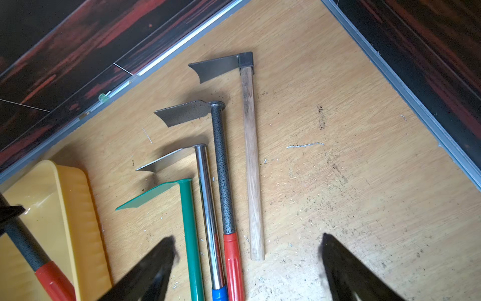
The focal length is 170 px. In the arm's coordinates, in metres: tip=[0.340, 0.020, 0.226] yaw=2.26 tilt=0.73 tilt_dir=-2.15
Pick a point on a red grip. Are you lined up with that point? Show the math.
Red grip: at (231, 243)
Spot straight below the gripper: (276, 208)
Offset right in the image ≈ -0.078 m
Offset up in the image ≈ -0.055 m
Image right, in the arm's axes = (cos(yaw), sin(yaw)) = (cos(2.26), sin(2.26)) = (-0.636, 0.772)
Image up, in the arm's axes = (-sin(yaw), cos(yaw)) = (-0.772, -0.636)
Move = offset right × image right + offset up × image up = -0.078 × (-0.636, 0.772) + (-0.055) × (-0.772, -0.636) = (0.092, -0.025) m
Goal = tip + move = (0.340, 0.020) + (0.092, -0.025) = (0.432, -0.005) m
Distance to move = √(0.092² + (-0.025)²) = 0.095 m
Lined up (within 0.02 m)? 0.095 ≥ 0.02, so no
